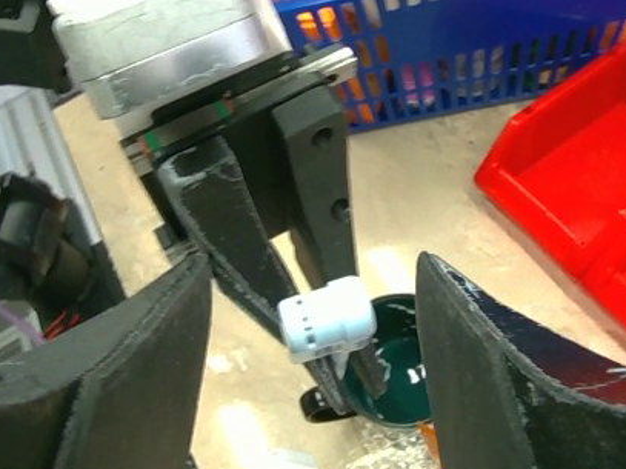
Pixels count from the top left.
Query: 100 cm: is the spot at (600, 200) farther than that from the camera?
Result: No
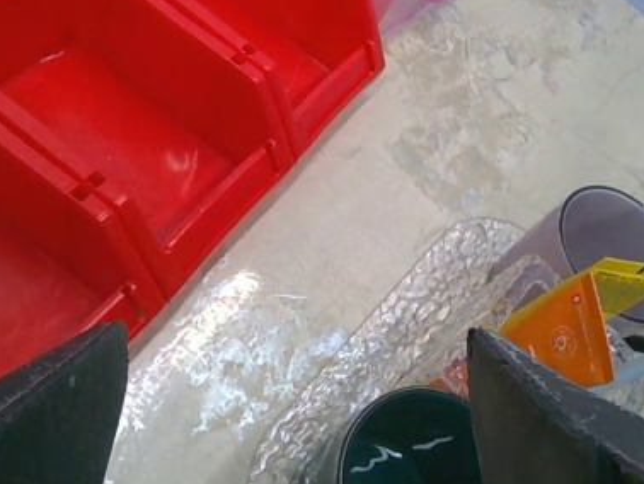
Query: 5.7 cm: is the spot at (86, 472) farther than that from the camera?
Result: Yes
